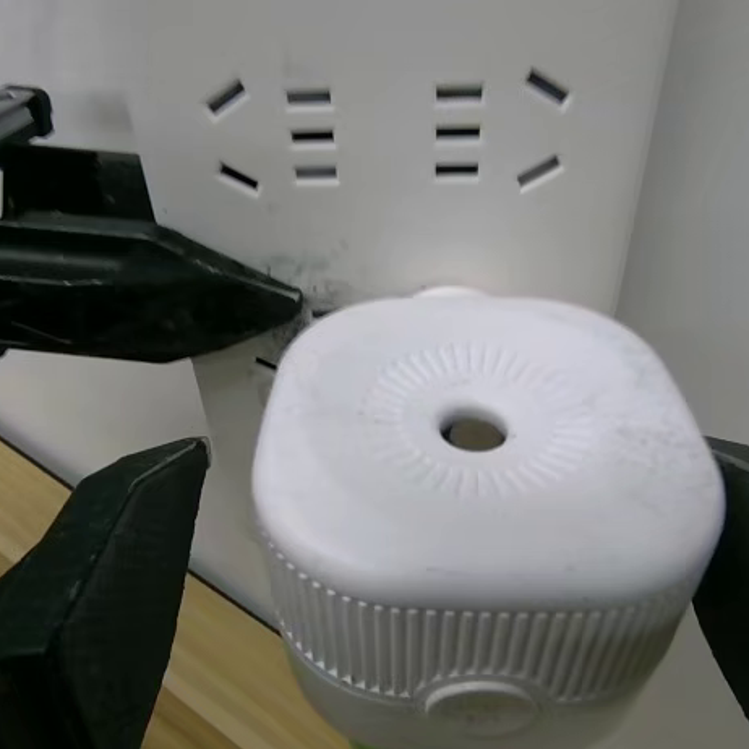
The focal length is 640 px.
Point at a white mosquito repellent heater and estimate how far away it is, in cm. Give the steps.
Pixel: (480, 488)
Edges: (258, 534), (720, 534)
Size in pixels = 720 - 258 = 462 px
Real size: about 5.1 cm
Distance from the camera = focal length * real size / size in pixels = 640 * 5.1 / 462 = 7.1 cm
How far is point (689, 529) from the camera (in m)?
0.068
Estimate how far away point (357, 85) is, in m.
0.102
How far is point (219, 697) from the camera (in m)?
0.271
